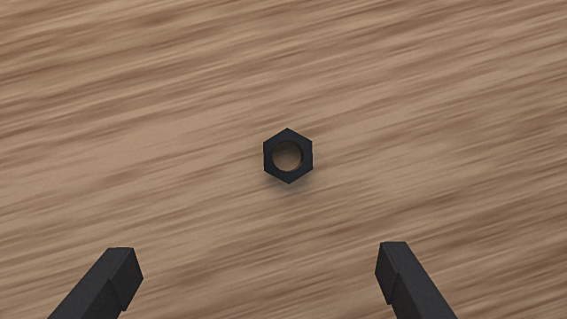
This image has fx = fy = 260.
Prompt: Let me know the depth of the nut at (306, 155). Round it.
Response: ~0.21 metres

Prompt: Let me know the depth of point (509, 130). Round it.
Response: ~0.23 metres

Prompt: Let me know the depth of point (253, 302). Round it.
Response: ~0.22 metres

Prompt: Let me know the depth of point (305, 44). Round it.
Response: ~0.23 metres

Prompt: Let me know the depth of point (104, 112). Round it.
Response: ~0.22 metres

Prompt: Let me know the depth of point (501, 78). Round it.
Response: ~0.23 metres

